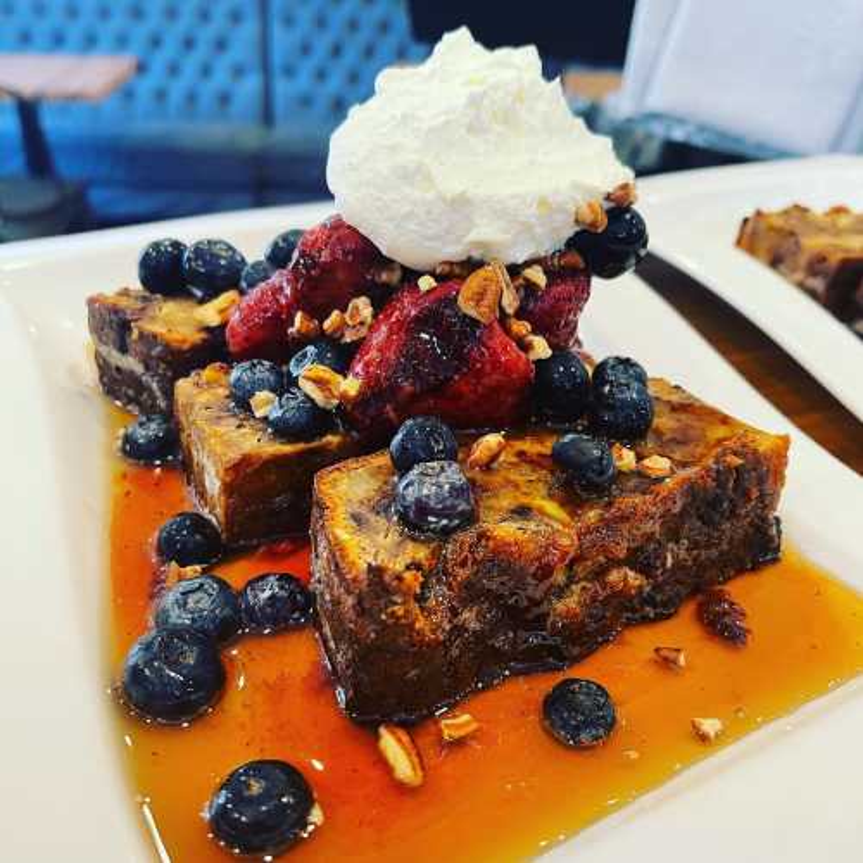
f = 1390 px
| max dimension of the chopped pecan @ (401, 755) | 11 millimetres |
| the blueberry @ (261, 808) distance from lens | 197 millimetres |
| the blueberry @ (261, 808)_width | 15 millimetres |
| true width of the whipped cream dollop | 51 millimetres |
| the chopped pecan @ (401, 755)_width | 5 millimetres |
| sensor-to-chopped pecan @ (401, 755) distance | 211 millimetres |
